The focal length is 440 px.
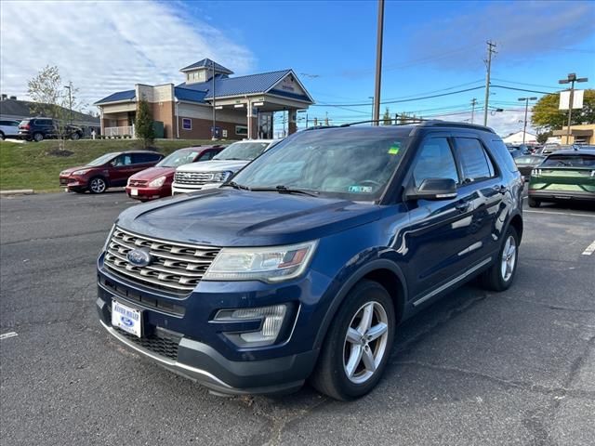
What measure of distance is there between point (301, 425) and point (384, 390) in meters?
0.68

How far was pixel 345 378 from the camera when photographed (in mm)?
2719

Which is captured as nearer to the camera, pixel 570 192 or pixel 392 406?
pixel 392 406

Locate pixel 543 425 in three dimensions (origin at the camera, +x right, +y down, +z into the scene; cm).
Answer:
(147, 120, 264)

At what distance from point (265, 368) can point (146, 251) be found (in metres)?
0.99

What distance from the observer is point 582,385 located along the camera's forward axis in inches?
122

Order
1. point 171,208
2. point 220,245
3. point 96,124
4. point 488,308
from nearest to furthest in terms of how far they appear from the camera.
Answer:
1. point 220,245
2. point 171,208
3. point 488,308
4. point 96,124

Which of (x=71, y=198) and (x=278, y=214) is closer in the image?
(x=278, y=214)

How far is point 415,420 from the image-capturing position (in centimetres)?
268

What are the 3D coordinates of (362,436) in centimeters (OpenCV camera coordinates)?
(37, 122, 253)

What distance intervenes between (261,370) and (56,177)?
74.4ft

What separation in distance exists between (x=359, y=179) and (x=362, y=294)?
1026 mm

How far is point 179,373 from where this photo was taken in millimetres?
2508

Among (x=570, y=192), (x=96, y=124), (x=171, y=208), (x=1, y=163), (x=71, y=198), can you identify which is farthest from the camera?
(x=96, y=124)

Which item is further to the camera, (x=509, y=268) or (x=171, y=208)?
(x=509, y=268)

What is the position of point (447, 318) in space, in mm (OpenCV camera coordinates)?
(1461, 927, 4309)

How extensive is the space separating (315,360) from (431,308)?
2376mm

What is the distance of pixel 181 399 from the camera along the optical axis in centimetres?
289

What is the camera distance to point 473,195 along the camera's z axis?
414 centimetres

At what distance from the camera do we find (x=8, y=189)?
57.1 ft

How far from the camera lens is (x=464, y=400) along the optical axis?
2.90 m

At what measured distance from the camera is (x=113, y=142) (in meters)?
30.4

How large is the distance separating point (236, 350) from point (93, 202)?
13.0 meters
